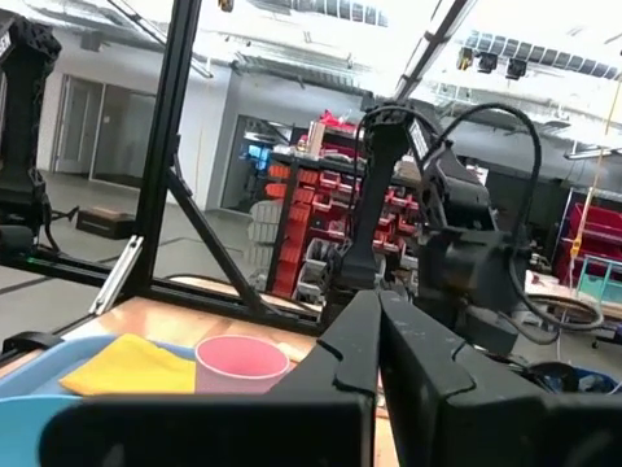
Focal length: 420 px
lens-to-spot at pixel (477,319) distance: 0.43 metres.
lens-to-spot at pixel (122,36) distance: 5.05 metres.
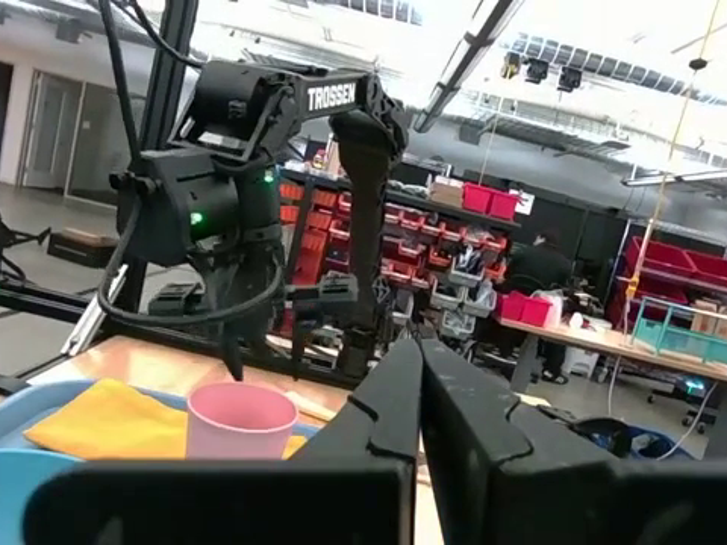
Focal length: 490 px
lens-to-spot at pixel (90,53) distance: 4.89 metres.
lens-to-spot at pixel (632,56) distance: 3.79 metres.
